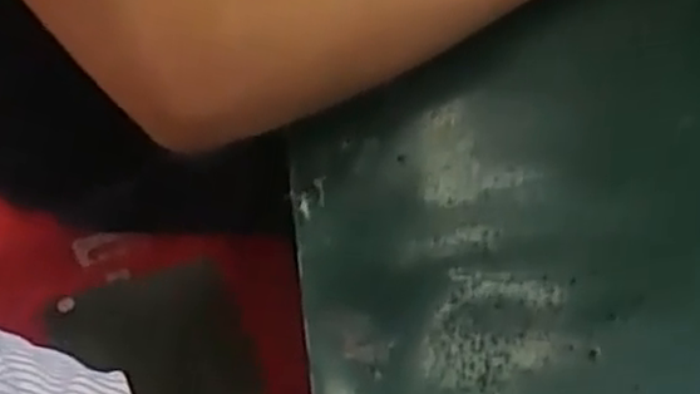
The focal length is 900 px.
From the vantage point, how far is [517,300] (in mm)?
407

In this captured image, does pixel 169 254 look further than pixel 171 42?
Yes

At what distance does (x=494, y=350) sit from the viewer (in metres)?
0.393

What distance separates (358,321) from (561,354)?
94 mm

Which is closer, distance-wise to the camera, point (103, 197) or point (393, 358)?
point (393, 358)

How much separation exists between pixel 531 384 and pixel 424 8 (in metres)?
0.216

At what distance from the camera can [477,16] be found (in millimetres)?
530

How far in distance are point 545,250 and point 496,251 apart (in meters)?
0.024

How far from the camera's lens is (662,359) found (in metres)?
0.390

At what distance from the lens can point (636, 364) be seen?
0.387 metres

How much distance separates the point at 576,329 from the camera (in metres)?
0.396

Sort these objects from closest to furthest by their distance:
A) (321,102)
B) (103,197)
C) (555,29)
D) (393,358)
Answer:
(393,358)
(321,102)
(555,29)
(103,197)

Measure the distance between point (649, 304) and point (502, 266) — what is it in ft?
0.235

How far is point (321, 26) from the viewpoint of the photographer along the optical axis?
481 millimetres

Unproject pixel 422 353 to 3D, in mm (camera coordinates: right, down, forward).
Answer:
(32, 69, 394)

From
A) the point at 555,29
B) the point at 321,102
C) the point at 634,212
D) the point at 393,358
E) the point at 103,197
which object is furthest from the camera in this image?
the point at 103,197

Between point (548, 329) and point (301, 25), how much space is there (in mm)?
204

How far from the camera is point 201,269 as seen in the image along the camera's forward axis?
877 millimetres

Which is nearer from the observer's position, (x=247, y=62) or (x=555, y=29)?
(x=247, y=62)

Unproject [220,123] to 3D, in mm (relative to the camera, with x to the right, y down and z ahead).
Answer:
(-65, -37, 473)

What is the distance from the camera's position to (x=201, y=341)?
939 mm

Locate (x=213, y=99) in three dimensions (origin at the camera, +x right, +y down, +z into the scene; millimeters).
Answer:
(-68, -49, 469)

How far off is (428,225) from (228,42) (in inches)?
5.48
